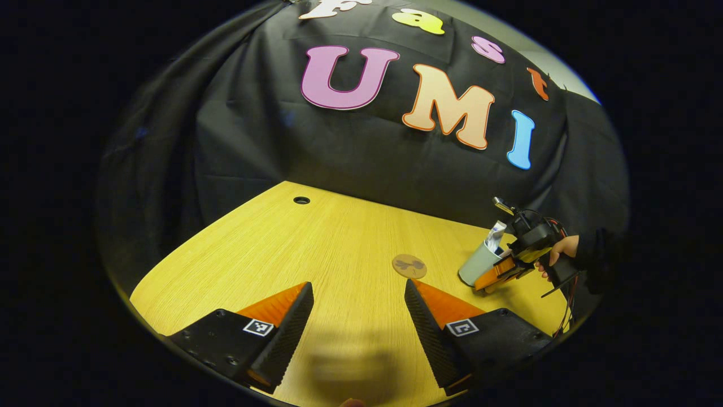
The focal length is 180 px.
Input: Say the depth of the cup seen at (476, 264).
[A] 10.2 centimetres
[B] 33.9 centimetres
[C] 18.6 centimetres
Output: [B]
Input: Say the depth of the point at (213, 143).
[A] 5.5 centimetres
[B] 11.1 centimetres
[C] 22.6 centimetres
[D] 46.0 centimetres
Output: [D]
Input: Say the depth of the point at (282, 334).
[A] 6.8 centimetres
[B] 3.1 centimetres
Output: [A]
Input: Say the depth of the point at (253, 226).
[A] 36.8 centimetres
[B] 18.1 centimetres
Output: [A]
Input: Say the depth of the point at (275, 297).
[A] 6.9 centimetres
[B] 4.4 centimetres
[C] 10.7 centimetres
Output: [C]
